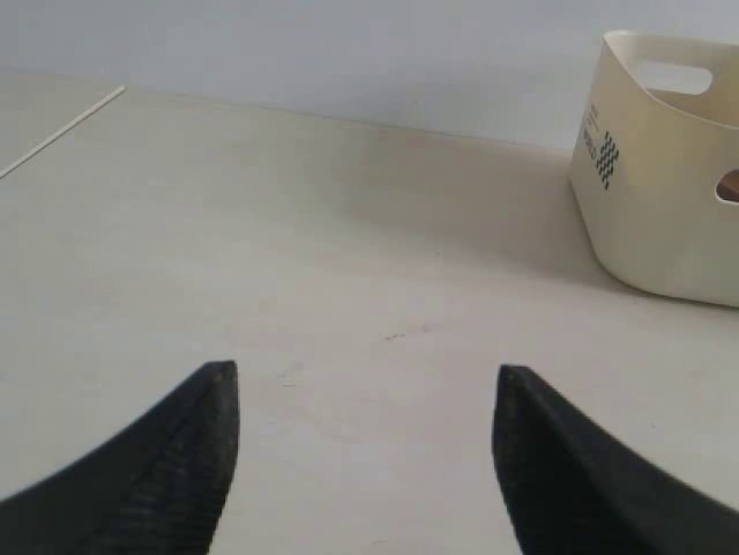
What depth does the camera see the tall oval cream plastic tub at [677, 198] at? 0.391 meters
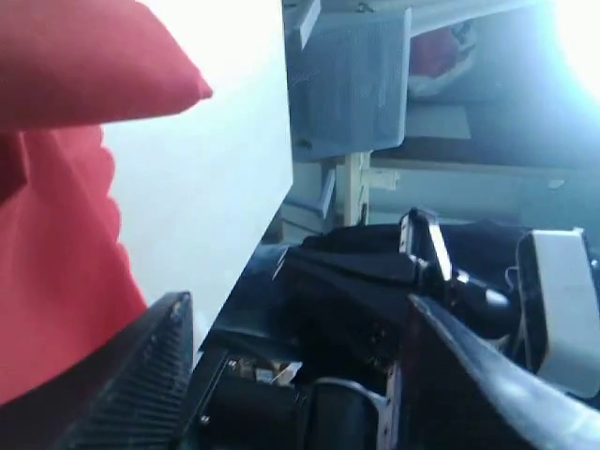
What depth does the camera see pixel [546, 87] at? 2.398 meters
